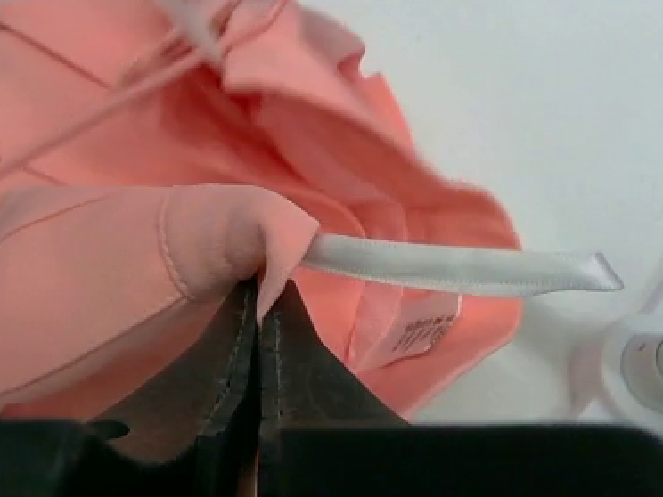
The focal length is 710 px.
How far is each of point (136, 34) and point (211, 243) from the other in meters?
0.223

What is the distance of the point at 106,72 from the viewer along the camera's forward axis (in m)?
0.318

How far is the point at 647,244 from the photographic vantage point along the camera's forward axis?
37.9 centimetres

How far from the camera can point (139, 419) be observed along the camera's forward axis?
3.07 inches

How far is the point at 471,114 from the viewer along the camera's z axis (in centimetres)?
39.0

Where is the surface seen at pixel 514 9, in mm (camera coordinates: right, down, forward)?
(110, -144, 423)

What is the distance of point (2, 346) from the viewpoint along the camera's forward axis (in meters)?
0.160

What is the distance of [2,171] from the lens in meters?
0.301

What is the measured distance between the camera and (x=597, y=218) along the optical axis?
380mm

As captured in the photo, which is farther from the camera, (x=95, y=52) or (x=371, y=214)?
(x=95, y=52)

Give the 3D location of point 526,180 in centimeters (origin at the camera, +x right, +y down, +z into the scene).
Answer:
(10.4, -3.7, 38.2)

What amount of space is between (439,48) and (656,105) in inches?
5.17

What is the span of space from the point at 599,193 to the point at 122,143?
25.1 cm

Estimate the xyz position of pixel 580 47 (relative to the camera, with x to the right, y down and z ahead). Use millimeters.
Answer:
(148, -120, 420)

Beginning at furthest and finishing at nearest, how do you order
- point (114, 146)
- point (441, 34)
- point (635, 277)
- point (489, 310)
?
point (441, 34), point (635, 277), point (114, 146), point (489, 310)

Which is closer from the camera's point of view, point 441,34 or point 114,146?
point 114,146

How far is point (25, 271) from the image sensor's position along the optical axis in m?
0.164

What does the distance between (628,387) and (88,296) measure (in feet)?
0.834

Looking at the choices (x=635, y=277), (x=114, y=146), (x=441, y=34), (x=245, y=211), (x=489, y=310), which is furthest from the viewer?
(x=441, y=34)

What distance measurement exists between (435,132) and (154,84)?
0.510ft

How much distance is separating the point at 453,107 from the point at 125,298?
0.282 metres

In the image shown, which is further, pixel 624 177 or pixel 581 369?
pixel 624 177

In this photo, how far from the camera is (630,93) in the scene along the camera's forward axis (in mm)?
414
